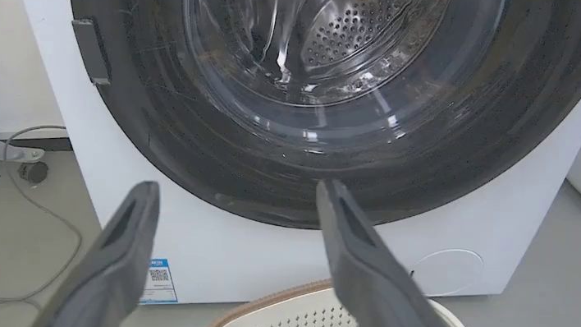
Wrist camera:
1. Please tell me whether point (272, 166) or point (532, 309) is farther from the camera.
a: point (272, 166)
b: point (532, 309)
b
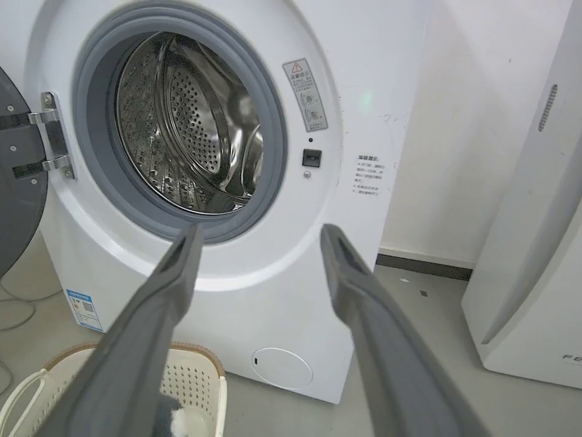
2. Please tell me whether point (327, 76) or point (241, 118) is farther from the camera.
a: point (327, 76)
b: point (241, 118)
b
